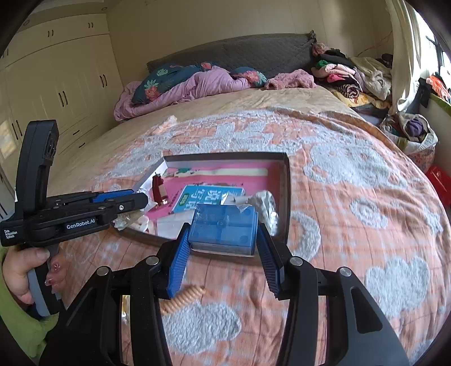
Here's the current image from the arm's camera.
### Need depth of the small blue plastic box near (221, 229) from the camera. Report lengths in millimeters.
102

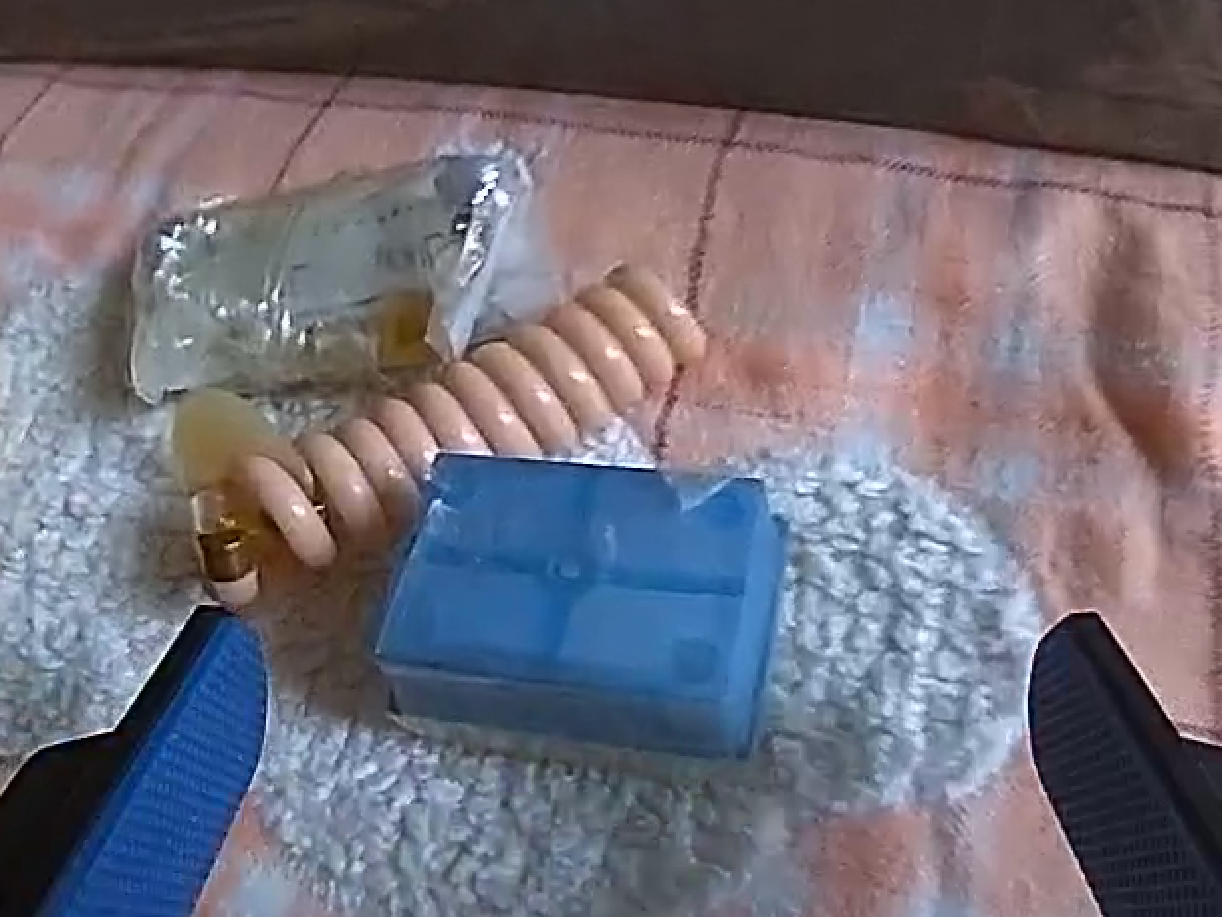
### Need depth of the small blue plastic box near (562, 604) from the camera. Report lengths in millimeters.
129

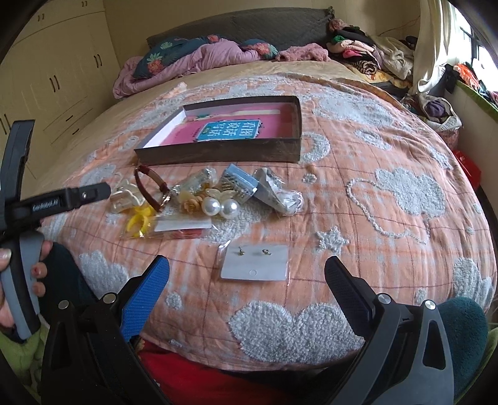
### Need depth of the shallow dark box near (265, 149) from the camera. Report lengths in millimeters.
269

